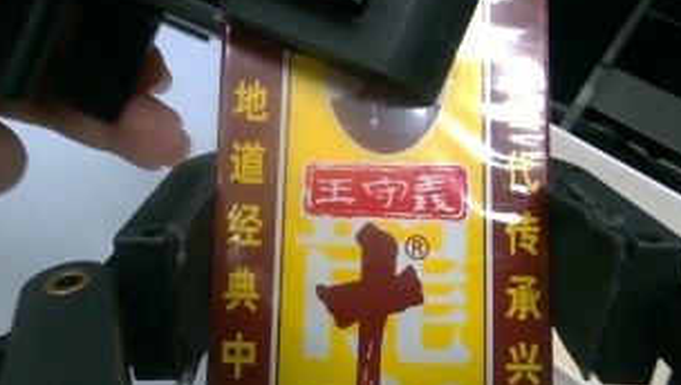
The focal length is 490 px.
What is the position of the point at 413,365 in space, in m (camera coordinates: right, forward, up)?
(0.010, 0.071, -0.025)

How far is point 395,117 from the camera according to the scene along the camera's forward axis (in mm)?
78

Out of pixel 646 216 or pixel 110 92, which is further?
pixel 110 92

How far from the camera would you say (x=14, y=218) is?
0.277 metres

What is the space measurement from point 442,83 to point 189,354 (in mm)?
56

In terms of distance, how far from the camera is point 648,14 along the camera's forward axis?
1.482 metres

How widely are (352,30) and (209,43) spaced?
46.1 cm

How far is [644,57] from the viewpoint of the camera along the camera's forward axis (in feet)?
5.200

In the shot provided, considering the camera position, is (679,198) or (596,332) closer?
(596,332)

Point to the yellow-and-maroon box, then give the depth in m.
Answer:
(377, 233), 0.074 m

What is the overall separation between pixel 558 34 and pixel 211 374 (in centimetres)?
186.2

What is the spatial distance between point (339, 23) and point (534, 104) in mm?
34

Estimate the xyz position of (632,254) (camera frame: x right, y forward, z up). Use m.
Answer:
(0.036, 0.062, -0.008)

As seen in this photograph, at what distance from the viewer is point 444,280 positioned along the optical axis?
0.239 feet

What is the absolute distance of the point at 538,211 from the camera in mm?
76

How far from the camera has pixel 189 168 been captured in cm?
8.1

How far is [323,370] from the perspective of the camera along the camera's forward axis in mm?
71
